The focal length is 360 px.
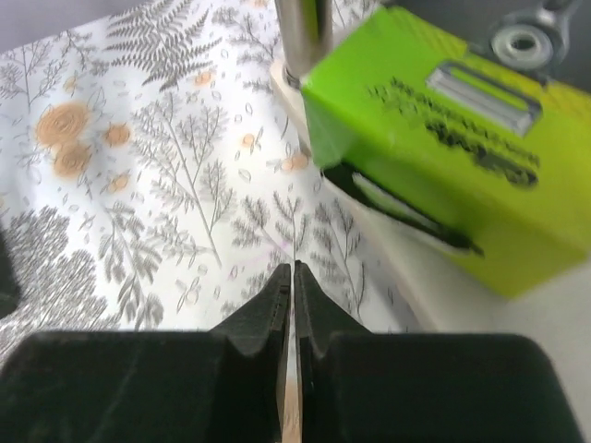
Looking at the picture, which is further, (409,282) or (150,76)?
(150,76)

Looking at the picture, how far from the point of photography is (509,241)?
0.342ft

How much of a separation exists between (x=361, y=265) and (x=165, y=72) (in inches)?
9.01

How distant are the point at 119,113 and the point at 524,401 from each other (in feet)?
1.057

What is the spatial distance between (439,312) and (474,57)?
90 mm

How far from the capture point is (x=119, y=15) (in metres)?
0.342

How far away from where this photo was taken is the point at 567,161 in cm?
9.9

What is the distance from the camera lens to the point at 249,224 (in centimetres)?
23.4

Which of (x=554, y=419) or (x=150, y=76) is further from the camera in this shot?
(x=150, y=76)

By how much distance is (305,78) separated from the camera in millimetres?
120

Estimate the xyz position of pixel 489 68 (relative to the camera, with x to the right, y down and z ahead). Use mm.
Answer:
(62, -50, 115)

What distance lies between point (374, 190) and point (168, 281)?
0.150 metres

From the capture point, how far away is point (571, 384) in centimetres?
12.1

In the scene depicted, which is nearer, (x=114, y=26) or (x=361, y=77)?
(x=361, y=77)

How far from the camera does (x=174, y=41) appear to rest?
12.45 inches

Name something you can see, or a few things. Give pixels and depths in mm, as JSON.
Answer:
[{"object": "lime-green pack", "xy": [434, 138], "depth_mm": 107}]

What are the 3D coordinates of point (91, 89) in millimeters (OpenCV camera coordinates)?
(-174, -116, 306)

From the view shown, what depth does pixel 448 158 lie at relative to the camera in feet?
0.340
